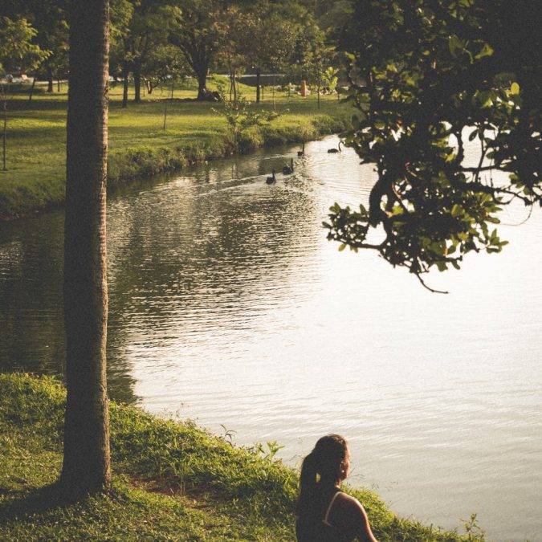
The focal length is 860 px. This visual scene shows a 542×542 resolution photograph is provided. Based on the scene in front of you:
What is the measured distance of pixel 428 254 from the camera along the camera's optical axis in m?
7.43

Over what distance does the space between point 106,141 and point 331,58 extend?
5909cm

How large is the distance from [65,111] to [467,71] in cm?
5025

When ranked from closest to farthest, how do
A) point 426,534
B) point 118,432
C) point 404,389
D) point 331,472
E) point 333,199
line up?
point 331,472
point 426,534
point 118,432
point 404,389
point 333,199

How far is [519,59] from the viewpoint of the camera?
6.95 m

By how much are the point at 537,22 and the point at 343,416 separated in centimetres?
902

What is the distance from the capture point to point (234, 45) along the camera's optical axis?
6456 cm

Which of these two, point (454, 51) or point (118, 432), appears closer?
point (454, 51)

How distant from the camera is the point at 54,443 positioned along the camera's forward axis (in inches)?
456

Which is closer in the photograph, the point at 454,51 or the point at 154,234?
the point at 454,51

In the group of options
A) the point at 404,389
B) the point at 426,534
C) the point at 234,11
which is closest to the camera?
the point at 426,534

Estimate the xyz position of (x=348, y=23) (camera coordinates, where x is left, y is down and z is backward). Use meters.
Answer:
(-0.69, -2.18, -7.55)

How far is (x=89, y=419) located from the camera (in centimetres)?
948

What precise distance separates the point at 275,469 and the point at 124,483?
1.90m

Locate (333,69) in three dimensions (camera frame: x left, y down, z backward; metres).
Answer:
(-0.80, -2.58, -10.97)

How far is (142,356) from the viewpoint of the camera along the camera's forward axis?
1741 cm

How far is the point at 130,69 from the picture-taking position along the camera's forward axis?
5838 cm

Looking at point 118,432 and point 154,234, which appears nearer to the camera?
point 118,432

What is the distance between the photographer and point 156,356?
17.4 m

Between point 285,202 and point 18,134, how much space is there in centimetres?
1678

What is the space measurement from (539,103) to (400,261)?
1.71 metres

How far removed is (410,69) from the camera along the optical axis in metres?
7.62

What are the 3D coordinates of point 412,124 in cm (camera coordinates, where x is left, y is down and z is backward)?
(-125, -129, -757)
